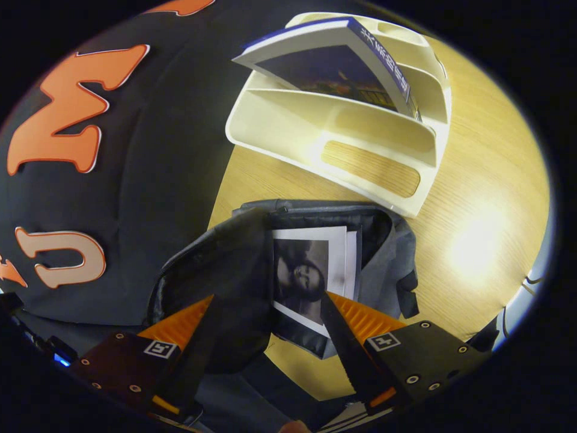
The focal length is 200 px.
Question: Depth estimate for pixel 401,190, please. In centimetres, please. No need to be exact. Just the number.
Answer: 27

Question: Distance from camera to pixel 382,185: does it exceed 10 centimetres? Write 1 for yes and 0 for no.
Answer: 1

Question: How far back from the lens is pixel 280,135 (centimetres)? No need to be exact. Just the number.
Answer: 27

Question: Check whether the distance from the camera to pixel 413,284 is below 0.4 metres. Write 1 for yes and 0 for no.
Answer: 1

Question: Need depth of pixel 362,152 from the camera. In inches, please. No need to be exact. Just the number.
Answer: 12

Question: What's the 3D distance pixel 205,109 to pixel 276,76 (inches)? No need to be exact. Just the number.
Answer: 14

